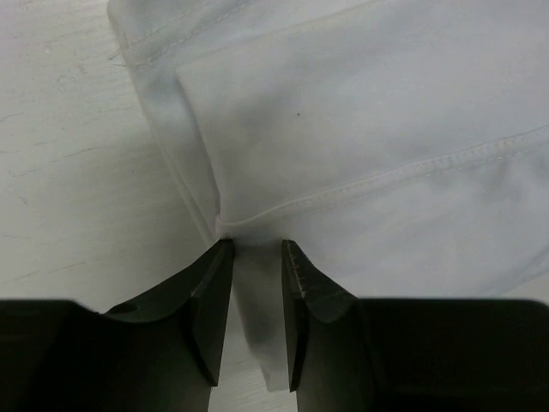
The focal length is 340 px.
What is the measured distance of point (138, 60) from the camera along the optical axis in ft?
0.393

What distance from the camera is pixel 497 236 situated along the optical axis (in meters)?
0.177

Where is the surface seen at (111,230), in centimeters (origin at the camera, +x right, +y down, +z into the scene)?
(-6.6, 0.9, 14.2)

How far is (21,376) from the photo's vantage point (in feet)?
0.098

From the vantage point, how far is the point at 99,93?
0.120 m

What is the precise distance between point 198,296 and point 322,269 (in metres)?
0.091

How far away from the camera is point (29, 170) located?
126mm

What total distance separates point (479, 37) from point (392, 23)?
4.1 centimetres

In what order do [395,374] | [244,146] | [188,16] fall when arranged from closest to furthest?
[395,374], [188,16], [244,146]

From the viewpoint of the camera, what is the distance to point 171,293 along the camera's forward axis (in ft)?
0.281

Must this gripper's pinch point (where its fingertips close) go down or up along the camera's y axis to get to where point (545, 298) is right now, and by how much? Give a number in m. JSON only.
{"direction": "down", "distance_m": 0.040}

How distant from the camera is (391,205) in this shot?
6.23 inches

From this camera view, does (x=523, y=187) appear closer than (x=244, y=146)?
No

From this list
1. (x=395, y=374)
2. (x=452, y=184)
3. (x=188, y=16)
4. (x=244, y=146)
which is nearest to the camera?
(x=395, y=374)

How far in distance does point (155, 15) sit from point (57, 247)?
0.328ft

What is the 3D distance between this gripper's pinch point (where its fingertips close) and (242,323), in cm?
4.8

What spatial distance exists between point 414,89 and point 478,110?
0.111ft

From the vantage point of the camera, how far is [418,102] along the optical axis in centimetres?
14.5

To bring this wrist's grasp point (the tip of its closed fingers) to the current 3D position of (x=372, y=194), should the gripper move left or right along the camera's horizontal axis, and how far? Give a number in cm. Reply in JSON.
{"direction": "right", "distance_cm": 5.3}

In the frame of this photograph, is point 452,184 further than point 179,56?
Yes

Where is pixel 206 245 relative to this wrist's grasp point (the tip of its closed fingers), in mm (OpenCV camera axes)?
(-23, -1, 4)

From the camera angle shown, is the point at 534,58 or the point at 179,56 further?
the point at 534,58

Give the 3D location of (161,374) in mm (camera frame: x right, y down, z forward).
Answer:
(-19, 30, 61)

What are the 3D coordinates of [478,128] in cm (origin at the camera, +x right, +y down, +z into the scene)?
(9.7, -3.7, 15.4)

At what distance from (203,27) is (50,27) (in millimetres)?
50

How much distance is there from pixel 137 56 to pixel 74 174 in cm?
5.1

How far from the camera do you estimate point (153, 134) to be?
13.0 centimetres
